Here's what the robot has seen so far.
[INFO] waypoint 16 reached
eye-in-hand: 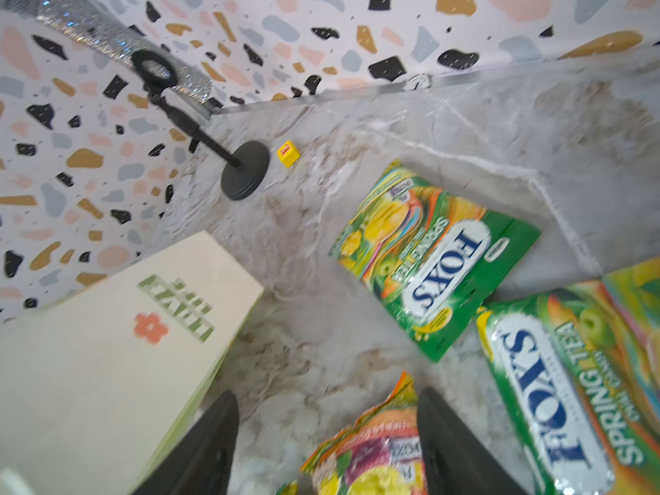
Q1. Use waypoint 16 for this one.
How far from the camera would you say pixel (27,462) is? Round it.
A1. about 13 centimetres

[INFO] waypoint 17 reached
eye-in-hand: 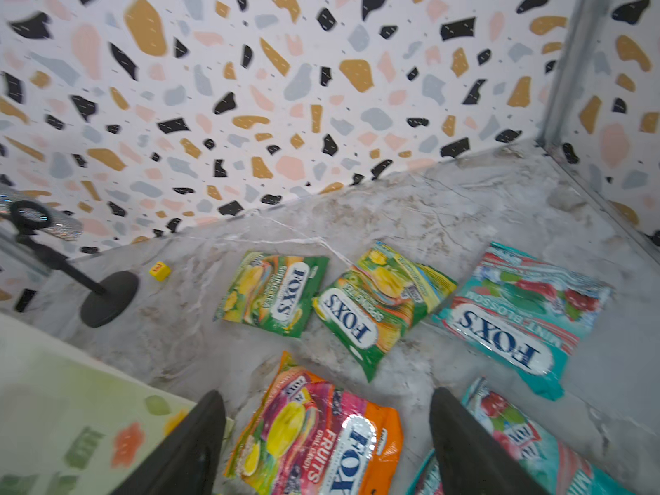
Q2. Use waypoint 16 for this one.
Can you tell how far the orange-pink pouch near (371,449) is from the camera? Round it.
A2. about 22 centimetres

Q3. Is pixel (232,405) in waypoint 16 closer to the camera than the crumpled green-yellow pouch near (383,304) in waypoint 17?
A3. yes

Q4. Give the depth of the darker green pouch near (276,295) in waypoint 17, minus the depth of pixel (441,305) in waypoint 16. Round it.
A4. 18 centimetres

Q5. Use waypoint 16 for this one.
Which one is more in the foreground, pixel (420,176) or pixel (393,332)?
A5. pixel (393,332)

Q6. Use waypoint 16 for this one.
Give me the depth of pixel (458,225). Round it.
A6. about 26 centimetres

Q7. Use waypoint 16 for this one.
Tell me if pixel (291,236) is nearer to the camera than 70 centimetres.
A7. yes

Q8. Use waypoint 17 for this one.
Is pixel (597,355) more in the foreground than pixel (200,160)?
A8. yes

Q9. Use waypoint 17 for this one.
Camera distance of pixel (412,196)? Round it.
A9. about 51 centimetres

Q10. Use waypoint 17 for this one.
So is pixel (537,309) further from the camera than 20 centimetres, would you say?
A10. yes

